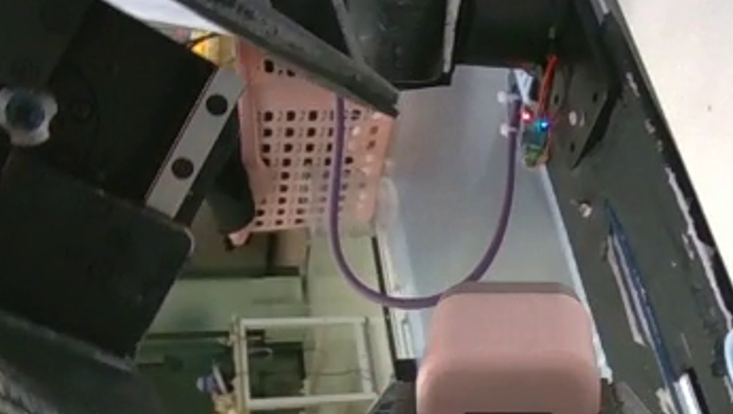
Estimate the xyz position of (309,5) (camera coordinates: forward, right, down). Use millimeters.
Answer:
(250, -13, -52)

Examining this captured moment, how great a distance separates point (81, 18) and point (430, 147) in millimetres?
663

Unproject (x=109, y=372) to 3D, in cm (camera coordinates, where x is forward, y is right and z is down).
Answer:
(24.0, -6.3, 4.2)

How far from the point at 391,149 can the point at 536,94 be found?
0.475 meters

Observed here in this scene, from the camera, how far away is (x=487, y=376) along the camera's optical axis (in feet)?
0.399

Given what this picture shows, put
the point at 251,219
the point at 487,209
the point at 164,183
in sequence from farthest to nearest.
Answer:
the point at 251,219 > the point at 487,209 > the point at 164,183

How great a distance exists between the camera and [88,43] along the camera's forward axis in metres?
0.256

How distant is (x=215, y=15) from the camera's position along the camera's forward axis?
20.0 centimetres

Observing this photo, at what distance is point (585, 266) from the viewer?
52.7 centimetres

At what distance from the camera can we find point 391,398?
13.2 cm

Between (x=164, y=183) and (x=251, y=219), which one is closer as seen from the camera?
(x=164, y=183)

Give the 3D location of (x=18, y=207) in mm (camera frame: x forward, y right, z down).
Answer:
(248, -85, 1)

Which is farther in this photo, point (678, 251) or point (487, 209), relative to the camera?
point (487, 209)

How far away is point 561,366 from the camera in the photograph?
121 millimetres

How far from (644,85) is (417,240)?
479 mm

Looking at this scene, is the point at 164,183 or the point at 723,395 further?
the point at 723,395

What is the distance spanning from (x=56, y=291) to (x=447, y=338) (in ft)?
0.513

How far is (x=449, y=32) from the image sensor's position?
0.536m

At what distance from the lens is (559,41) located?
55.6 cm

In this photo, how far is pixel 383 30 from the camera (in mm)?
519

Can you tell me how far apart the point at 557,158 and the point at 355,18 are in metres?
0.152

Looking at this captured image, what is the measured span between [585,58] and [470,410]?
43.0 centimetres

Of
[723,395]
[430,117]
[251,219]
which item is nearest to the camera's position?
[723,395]
